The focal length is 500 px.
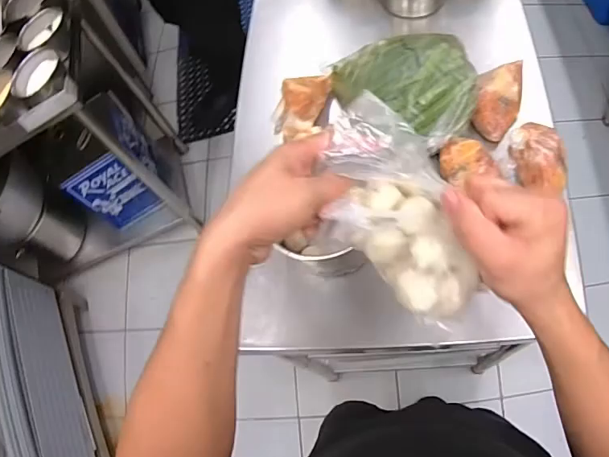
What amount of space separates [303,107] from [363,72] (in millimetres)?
100

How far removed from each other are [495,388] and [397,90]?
1.055 meters

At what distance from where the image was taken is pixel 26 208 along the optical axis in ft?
4.587

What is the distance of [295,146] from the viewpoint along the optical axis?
15.40 inches

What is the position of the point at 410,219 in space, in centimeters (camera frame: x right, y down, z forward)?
(7.8, -0.6, 35.9)

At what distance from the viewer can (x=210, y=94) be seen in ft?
6.147

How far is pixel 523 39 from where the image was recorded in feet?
2.502

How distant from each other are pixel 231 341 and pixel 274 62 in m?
2.223

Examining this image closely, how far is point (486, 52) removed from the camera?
776mm

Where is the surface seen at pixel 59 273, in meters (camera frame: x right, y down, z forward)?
(-0.932, 0.163, 1.697)

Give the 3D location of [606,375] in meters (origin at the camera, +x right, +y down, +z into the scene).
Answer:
(0.228, 0.114, 0.315)

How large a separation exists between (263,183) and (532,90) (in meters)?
0.580

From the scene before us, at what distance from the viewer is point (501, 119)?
66.7cm

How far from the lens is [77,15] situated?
3.418 ft

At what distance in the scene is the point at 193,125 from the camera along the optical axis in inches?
73.49

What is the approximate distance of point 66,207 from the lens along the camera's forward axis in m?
1.544
